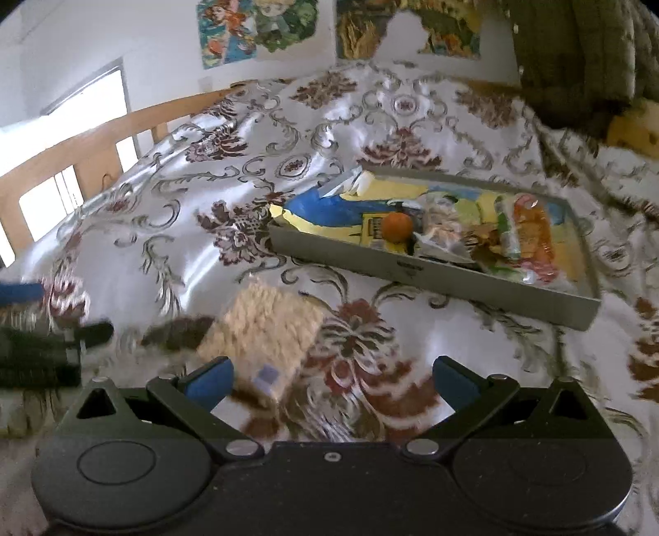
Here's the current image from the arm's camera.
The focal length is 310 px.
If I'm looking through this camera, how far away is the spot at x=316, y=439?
18 centimeters
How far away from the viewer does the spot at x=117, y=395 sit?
6 centimeters
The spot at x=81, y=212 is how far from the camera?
31 centimeters
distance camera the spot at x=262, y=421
18 centimeters
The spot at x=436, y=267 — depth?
26 centimeters
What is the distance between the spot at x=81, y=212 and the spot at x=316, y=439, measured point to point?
42 centimeters
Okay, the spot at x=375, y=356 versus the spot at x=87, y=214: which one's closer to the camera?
the spot at x=375, y=356
